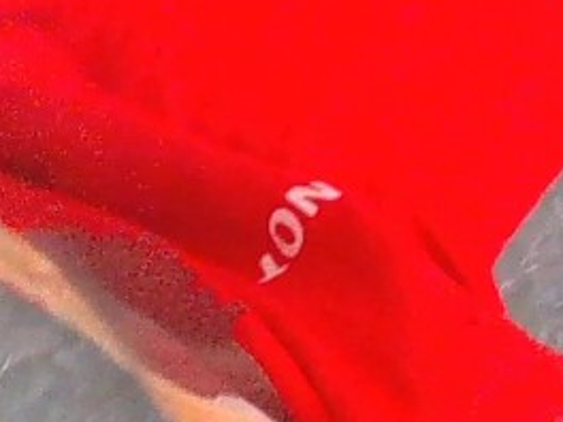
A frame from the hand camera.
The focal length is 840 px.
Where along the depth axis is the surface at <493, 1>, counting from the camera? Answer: 32.7 centimetres
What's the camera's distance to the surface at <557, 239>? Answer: 39.4 centimetres
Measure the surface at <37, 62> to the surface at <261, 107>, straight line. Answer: 7.5 centimetres
